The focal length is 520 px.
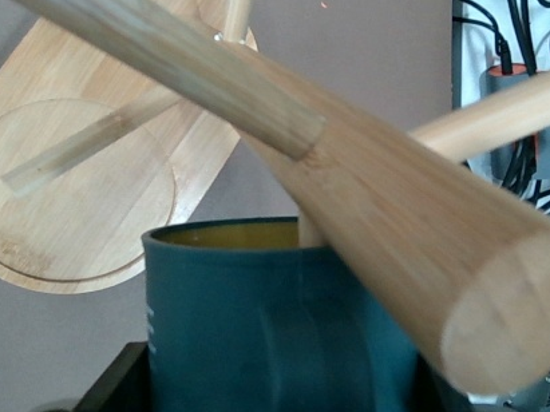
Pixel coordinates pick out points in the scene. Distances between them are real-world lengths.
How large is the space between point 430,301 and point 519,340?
0.043ft

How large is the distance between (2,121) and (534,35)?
0.38 meters

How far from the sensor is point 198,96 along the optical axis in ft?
0.27

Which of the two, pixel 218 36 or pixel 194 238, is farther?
pixel 218 36

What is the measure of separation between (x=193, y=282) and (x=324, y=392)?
0.04 metres

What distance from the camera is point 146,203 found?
0.34 m

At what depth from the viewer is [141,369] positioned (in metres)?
0.15

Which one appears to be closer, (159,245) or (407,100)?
(159,245)

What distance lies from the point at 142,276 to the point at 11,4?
187 mm

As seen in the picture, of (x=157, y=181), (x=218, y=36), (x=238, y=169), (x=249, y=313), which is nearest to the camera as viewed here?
(x=249, y=313)

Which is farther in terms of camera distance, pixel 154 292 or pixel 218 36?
pixel 218 36

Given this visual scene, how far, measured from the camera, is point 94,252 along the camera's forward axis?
1.129 feet

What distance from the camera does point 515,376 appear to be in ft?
0.21

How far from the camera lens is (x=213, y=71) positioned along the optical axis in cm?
7.9

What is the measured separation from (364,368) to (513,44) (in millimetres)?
367

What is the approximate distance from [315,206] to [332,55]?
27.9 centimetres

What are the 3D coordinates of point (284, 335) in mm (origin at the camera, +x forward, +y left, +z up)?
(105, -2, -26)

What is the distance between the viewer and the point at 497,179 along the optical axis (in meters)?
0.42

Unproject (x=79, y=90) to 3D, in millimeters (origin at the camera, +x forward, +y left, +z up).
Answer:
(300, 110, 66)

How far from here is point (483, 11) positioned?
357 millimetres

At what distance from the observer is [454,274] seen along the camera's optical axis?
0.06 m

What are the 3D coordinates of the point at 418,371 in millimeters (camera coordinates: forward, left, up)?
(130, -36, -42)

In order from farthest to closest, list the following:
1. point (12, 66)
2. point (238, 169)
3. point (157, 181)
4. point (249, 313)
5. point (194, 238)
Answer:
point (238, 169)
point (157, 181)
point (12, 66)
point (194, 238)
point (249, 313)
